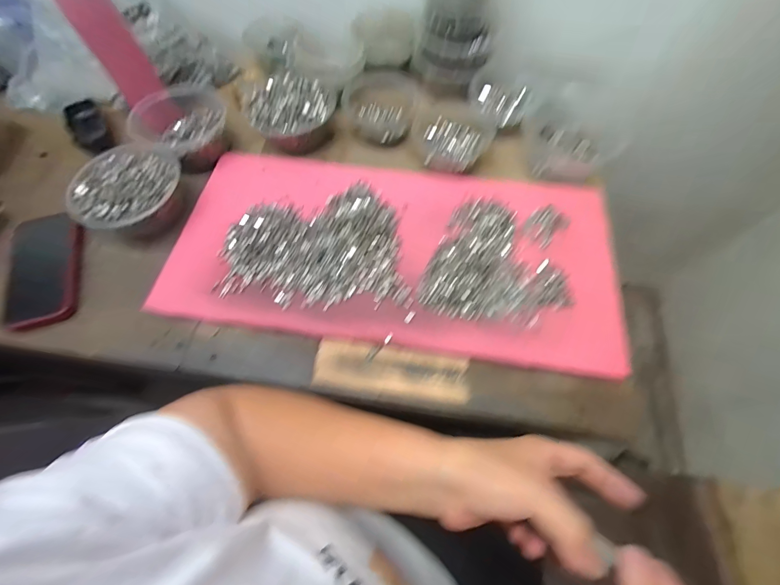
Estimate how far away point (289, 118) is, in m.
0.511
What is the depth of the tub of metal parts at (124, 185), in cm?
46.5
